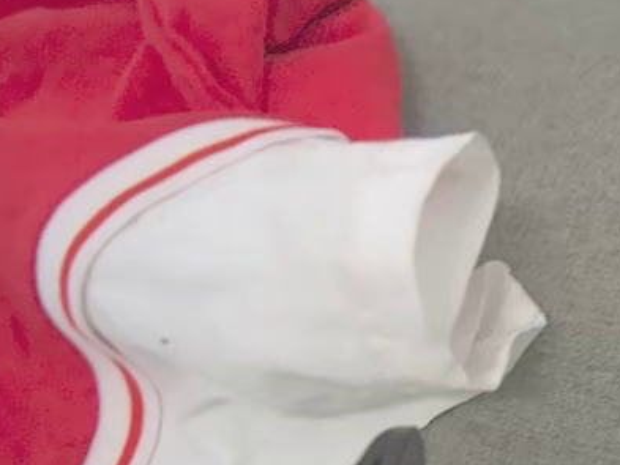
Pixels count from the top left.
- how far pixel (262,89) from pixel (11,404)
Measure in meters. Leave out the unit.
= 0.113
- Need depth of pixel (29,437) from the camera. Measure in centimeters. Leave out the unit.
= 23.5
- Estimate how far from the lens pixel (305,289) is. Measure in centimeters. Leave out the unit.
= 17.2
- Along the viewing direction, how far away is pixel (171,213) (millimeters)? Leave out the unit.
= 192
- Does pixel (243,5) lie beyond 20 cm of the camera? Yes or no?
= Yes.
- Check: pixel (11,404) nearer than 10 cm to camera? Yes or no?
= No.
